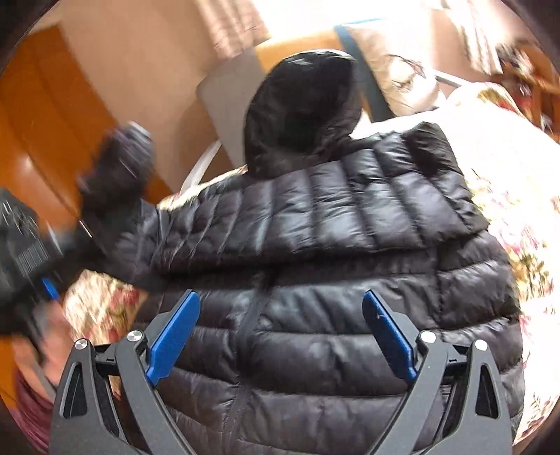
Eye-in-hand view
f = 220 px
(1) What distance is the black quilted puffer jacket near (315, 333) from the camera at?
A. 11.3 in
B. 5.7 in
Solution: B
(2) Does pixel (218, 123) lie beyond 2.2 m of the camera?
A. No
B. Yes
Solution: A
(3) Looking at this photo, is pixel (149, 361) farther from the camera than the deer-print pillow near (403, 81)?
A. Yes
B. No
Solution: B
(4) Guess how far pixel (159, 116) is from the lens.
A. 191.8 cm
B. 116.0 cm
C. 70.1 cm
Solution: B
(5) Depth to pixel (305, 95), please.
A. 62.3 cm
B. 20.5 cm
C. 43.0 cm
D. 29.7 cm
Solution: D
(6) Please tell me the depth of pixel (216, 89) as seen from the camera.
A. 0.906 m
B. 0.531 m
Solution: A
